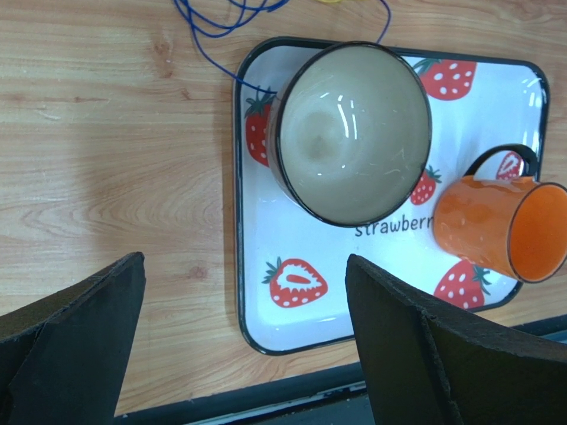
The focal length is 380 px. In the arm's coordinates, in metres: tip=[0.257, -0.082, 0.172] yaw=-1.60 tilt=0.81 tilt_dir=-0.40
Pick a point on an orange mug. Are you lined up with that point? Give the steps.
Orange mug: pixel (505, 222)
Where the gripper would land, going straight down: (173, 213)
Error right in the picture ≈ 0.261 m
Error up in the picture ≈ -0.006 m
Picture right, in the arm's axes = (cos(yaw), sin(yaw)) = (cos(-1.60), sin(-1.60)) = (-0.029, -1.000)
Picture up, in the arm's axes = (-sin(yaw), cos(yaw)) = (1.000, -0.029)
Move = error right × picture right + error up × picture up = 0.261 × (-0.029, -1.000) + (-0.006) × (1.000, -0.029) = (-0.014, -0.261) m
Goal = tip + move = (0.257, -0.082) + (-0.014, -0.261) = (0.243, -0.343) m
Distance to move = √((-0.014)² + (-0.261)²) = 0.261 m
Lined up (within 0.02 m)? 0.261 ≥ 0.02, so no
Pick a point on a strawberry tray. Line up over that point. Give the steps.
Strawberry tray: pixel (486, 90)
Where the gripper would land, going straight down: (173, 213)
Error right in the picture ≈ 0.320 m
Error up in the picture ≈ 0.116 m
Picture right, in the arm's axes = (cos(yaw), sin(yaw)) = (cos(-1.60), sin(-1.60)) = (-0.029, -1.000)
Picture up, in the arm's axes = (-sin(yaw), cos(yaw)) = (1.000, -0.029)
Move = error right × picture right + error up × picture up = 0.320 × (-0.029, -1.000) + 0.116 × (1.000, -0.029) = (0.107, -0.323) m
Goal = tip + move = (0.257, -0.082) + (0.107, -0.323) = (0.364, -0.405) m
Distance to move = √(0.107² + (-0.323)²) = 0.340 m
Lined up to begin with (within 0.02 m)? 0.340 ≥ 0.02, so no
